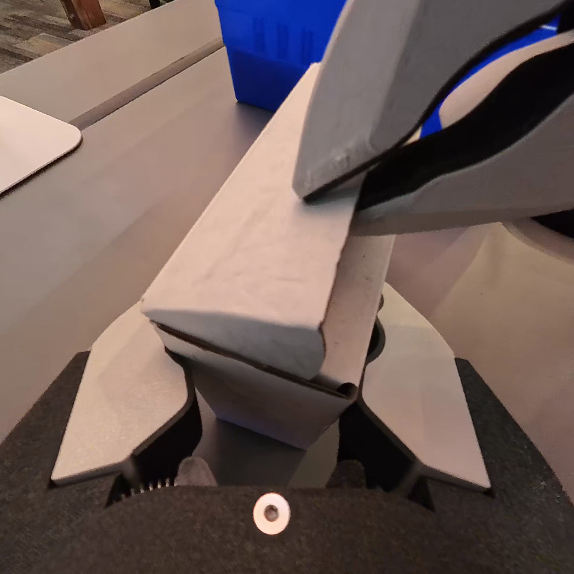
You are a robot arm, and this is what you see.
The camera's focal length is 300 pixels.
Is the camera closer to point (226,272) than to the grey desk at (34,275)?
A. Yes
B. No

A

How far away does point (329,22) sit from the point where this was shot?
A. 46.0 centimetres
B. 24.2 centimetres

B

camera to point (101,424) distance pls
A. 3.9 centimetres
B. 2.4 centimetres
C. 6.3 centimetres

C

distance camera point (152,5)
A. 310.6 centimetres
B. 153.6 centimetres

B

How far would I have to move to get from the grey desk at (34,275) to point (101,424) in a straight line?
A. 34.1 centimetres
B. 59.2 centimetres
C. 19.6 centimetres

C

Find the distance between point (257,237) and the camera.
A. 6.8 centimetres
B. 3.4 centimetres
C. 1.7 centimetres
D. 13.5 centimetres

A

